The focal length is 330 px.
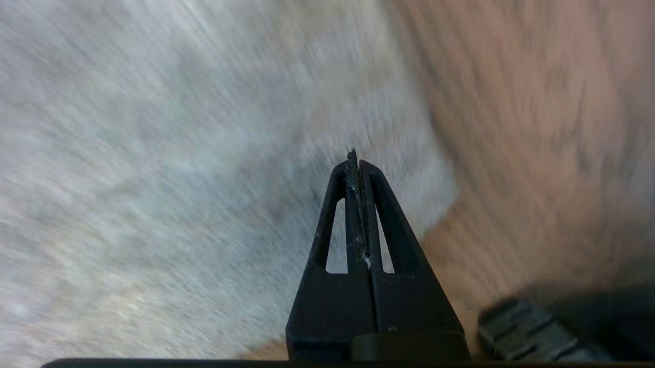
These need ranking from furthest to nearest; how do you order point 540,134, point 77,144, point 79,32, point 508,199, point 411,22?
point 508,199, point 540,134, point 411,22, point 77,144, point 79,32

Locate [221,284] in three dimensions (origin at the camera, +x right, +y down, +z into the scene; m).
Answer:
(-0.067, 0.060, 0.205)

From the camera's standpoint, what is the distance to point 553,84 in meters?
0.213

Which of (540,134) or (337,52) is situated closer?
(337,52)

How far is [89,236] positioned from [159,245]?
0.033 metres

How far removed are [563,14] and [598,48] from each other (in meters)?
0.042

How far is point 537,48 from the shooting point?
19.5cm

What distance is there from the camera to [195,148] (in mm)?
159

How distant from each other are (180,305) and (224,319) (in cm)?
3.1

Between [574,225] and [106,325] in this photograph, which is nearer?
[106,325]

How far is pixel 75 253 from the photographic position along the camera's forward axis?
0.173 meters

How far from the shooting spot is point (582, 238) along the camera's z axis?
1.046 feet

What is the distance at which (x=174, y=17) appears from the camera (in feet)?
0.428

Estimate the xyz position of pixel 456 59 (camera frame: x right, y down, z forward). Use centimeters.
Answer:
(7.1, -7.2, 18.5)

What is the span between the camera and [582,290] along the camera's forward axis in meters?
0.369

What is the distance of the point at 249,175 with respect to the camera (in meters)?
0.173

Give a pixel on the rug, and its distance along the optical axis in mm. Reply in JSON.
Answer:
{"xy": [178, 179], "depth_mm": 165}

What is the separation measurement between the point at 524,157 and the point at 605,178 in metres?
0.100
